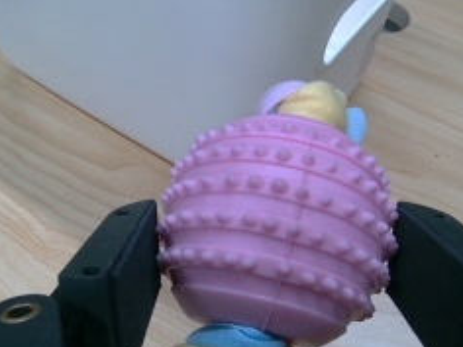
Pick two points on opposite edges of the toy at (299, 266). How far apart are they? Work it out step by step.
Physical size ≈ 4.3 cm
Endpoints: (159, 265), (386, 268)
Size in pixels = √((386 − 159)² + (268 − 265)²) = 227 px
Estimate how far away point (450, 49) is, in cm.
35.2
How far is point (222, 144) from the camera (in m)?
0.08
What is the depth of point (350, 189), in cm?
7.7
